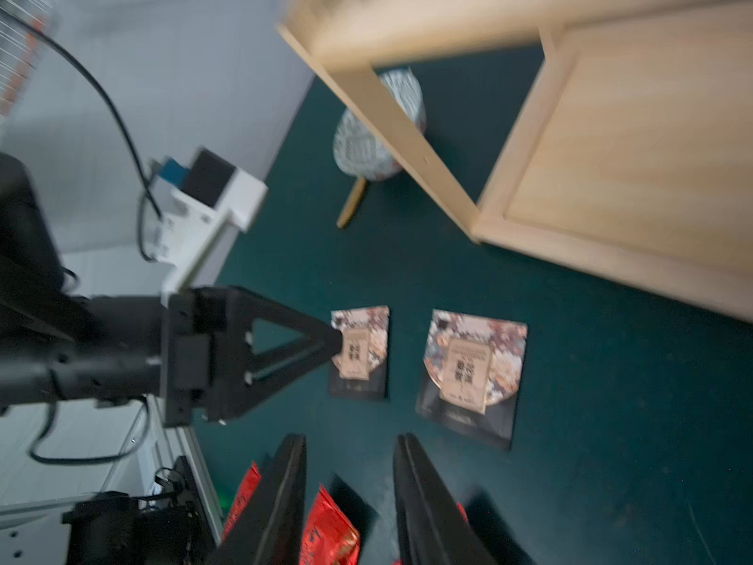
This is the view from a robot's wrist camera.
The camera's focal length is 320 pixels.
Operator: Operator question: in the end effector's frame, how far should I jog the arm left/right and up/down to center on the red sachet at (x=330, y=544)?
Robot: 0.011 meters left, then 0.249 meters down.
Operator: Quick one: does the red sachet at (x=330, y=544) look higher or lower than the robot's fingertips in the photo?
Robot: Lower.
